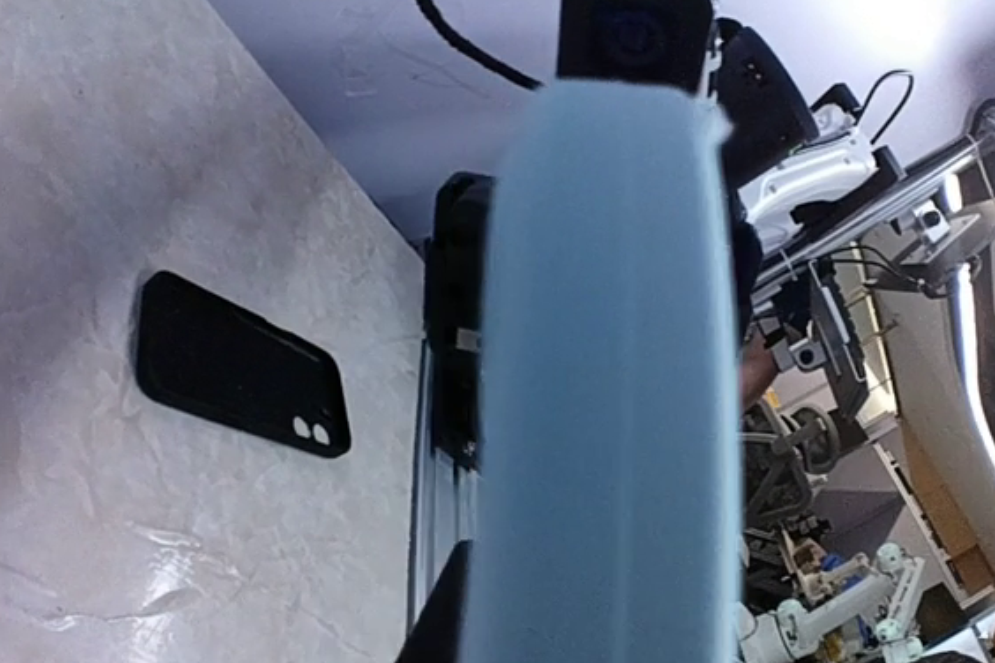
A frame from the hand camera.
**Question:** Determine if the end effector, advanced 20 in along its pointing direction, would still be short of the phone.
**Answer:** no

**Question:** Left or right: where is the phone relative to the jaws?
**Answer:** left

